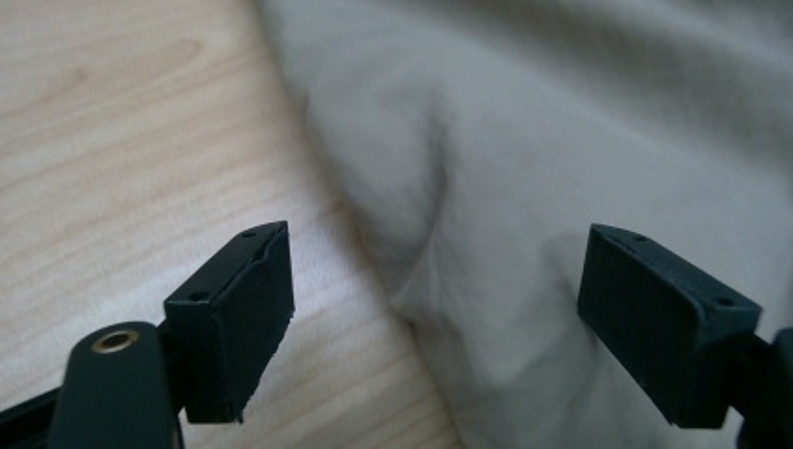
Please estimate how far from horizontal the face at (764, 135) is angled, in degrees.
34°.
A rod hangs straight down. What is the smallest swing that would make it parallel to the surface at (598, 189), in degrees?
82°.
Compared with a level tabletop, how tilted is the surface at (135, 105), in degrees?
0°.
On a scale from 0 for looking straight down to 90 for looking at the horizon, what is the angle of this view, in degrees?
28°.
